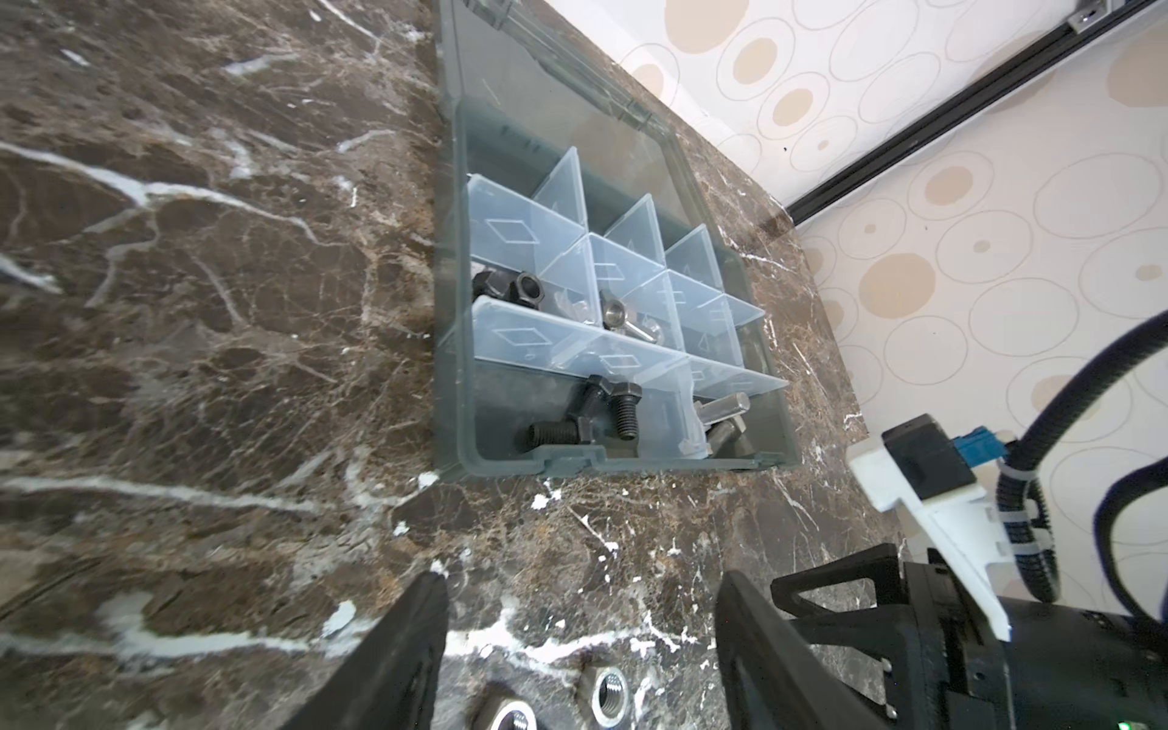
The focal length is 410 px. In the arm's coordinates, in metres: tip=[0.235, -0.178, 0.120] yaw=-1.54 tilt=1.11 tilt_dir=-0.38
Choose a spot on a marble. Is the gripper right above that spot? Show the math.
Marble: at (225, 508)
Spot straight below the gripper: (402, 604)
Offset right in the picture ~ -0.068 m
Offset up in the picture ~ 0.029 m
Picture right, in the arm's axes = (cos(yaw), sin(yaw)) = (cos(-1.54), sin(-1.54)) = (0.031, -1.000)
Picture up, in the arm's axes = (-sin(yaw), cos(yaw)) = (1.000, 0.031)
Move = offset right * picture right + offset up * picture up = -0.068 * (0.031, -1.000) + 0.029 * (1.000, 0.031) = (0.027, 0.069) m
New position = tip + move = (0.235, -0.178) + (0.027, 0.069) = (0.262, -0.109) m
Length of the move = sqrt(0.027**2 + 0.069**2) = 0.074 m
Lined up (within 0.02 m)? 0.074 >= 0.02, so no
